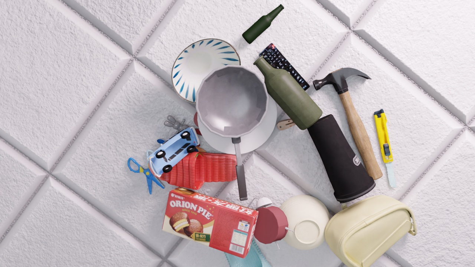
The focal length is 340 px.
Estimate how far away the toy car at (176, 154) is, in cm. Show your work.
Edges: (150, 169), (196, 133)
Physical size across the view ≈ 14.6 cm
Size in the image = sqrt((196 - 150)^2 + (169 - 133)^2) = 58 px
Distance = focal length * physical size / size in the image = 340 * 14.6 / 58 = 85.6 cm
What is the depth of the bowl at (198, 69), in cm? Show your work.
Edges: (175, 89), (230, 43)
Physical size across the view ≈ 17.7 cm
Size in the image = sqrt((230 - 175)^2 + (89 - 43)^2) = 72 px
Distance = focal length * physical size / size in the image = 340 * 17.7 / 72 = 83.6 cm
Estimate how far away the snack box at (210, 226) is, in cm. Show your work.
Edges: (165, 209), (253, 235)
Physical size across the view ≈ 23.9 cm
Size in the image = sqrt((253 - 165)^2 + (235 - 209)^2) = 92 px
Distance = focal length * physical size / size in the image = 340 * 23.9 / 92 = 88.3 cm
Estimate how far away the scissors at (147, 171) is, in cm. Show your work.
Edges: (147, 150), (162, 188)
Physical size across the view ≈ 11.1 cm
Size in the image = sqrt((162 - 147)^2 + (188 - 150)^2) = 41 px
Distance = focal length * physical size / size in the image = 340 * 11.1 / 41 = 92.0 cm
